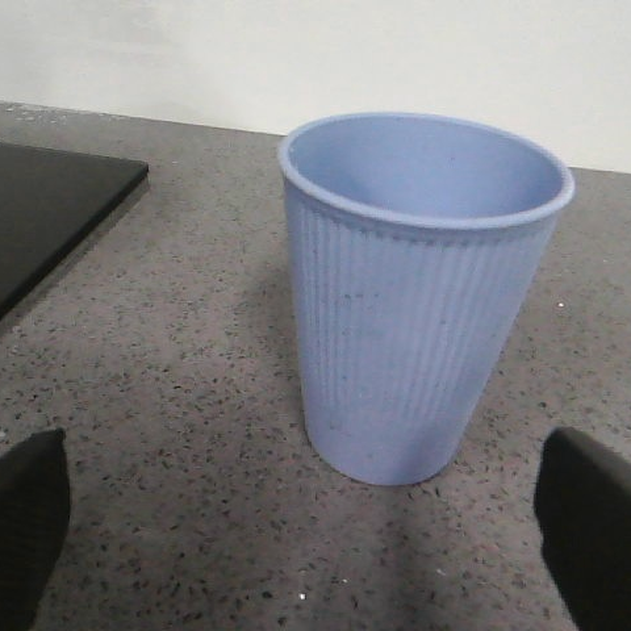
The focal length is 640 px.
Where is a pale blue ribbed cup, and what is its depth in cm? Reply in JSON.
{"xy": [416, 253], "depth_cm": 15.7}
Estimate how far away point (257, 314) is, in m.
0.300
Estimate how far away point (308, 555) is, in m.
0.196
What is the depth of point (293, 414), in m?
0.245
